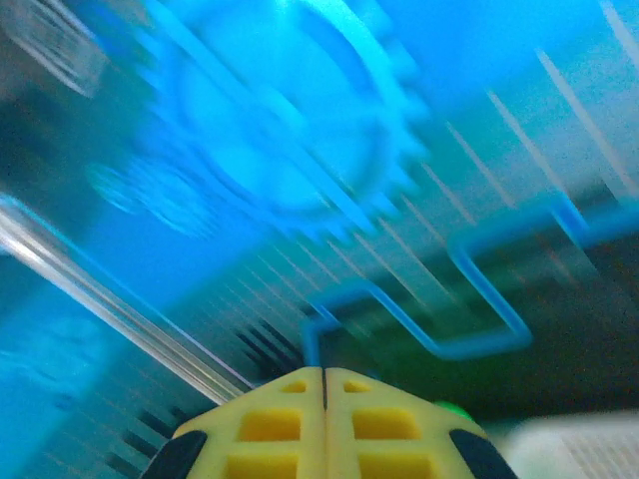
[INFO] point (469,316) compared to point (378,158), nearer: Point (378,158)
[INFO] point (271,105) camera depth: 36 cm
[INFO] point (63,270) vs point (372,233) closest: Point (372,233)
[INFO] est. distance point (271,105) to point (469,316): 30 cm
[INFO] sensor-to-point (524,216) distance: 33 cm
[INFO] measured depth of point (461,276): 40 cm
